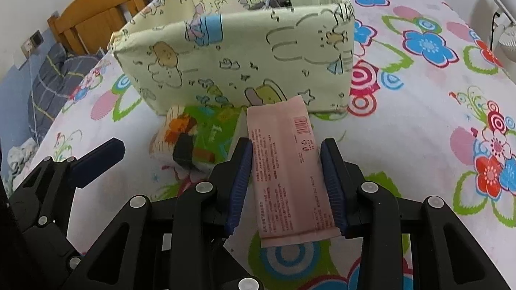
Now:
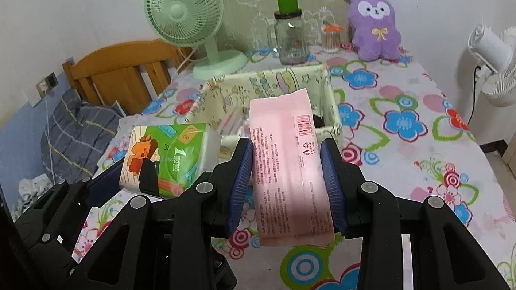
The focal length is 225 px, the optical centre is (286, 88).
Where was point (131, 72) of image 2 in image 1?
[113, 13]
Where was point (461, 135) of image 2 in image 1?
[497, 70]
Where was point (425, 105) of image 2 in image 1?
[450, 31]
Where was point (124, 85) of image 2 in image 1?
[107, 29]
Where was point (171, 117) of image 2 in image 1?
hidden
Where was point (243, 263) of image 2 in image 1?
hidden
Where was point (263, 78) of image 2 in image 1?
out of view
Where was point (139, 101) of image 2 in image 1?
hidden
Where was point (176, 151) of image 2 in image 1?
moved
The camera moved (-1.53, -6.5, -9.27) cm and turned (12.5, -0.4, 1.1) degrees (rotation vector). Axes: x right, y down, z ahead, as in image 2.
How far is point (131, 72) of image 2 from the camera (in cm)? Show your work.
Same point in image 1: (113, 13)
Lens distortion: too large to triangulate
Depth by eye: about 80.9 cm
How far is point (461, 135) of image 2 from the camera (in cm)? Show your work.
Same point in image 1: (497, 70)
Lens distortion: too large to triangulate
Depth by eye: about 29.0 cm
